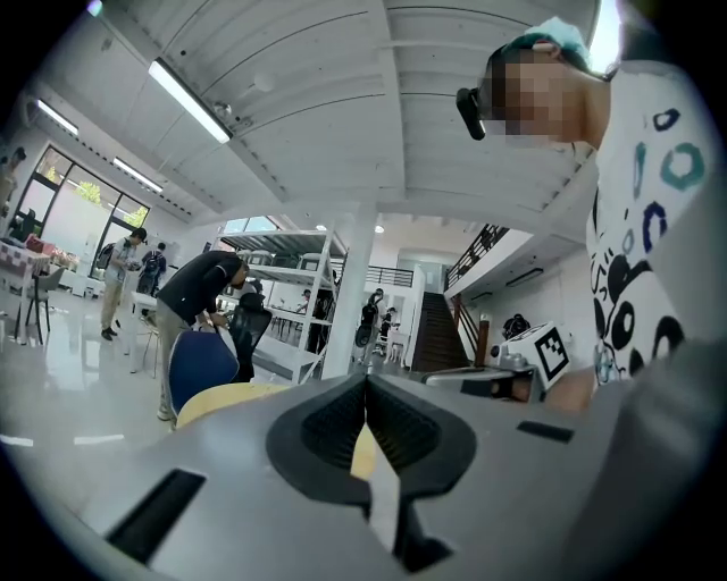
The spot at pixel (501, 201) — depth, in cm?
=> About 182.2 centimetres
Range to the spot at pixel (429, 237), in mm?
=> About 7558 millimetres
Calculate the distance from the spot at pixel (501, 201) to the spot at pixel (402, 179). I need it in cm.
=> About 143.8 centimetres
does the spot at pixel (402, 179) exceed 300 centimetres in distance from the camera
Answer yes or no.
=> No
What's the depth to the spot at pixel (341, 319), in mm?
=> About 1873 millimetres
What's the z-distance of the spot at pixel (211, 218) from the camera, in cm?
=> About 331.9 centimetres
